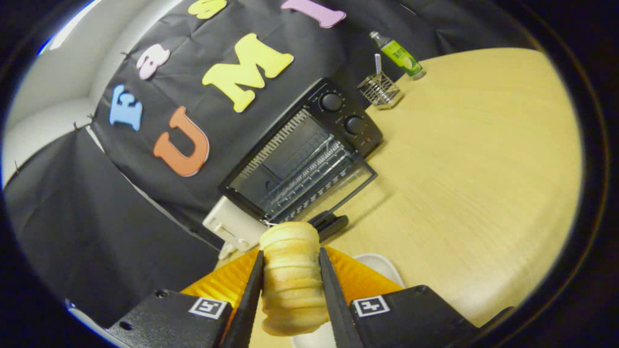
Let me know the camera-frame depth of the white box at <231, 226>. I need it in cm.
46.3

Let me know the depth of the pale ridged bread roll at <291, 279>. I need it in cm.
10.4

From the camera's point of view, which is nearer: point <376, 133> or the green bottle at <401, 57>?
point <376, 133>

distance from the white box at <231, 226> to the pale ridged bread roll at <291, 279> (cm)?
41.3

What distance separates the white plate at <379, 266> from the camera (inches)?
7.1

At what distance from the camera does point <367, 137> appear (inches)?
13.9

